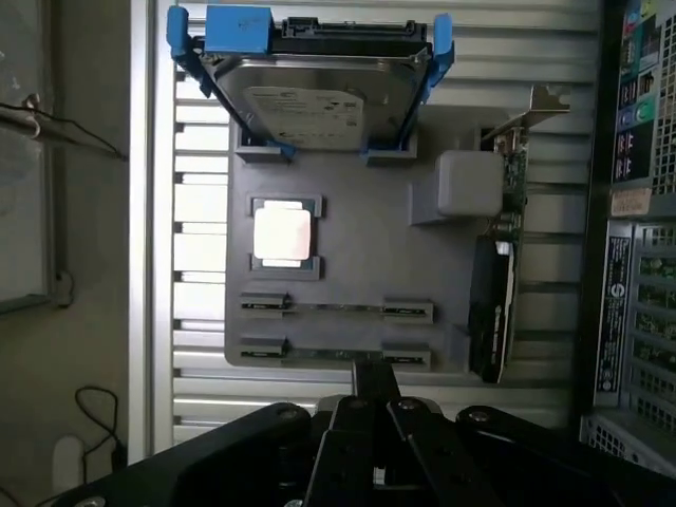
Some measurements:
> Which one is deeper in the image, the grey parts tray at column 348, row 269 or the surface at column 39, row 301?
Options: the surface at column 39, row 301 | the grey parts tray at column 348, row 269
the surface at column 39, row 301
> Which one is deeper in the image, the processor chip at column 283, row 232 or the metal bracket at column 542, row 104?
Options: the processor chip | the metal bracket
the processor chip
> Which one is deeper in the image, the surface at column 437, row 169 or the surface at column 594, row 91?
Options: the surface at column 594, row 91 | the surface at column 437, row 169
the surface at column 594, row 91
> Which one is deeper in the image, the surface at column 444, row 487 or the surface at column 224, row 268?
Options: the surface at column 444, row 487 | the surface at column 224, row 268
the surface at column 224, row 268
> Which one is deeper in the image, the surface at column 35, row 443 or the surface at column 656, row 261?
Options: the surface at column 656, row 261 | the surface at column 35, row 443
the surface at column 35, row 443
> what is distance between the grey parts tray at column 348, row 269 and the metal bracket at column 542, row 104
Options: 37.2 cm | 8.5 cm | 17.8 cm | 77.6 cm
17.8 cm
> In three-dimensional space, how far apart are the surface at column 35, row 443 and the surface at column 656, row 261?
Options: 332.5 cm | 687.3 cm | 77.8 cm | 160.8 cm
160.8 cm
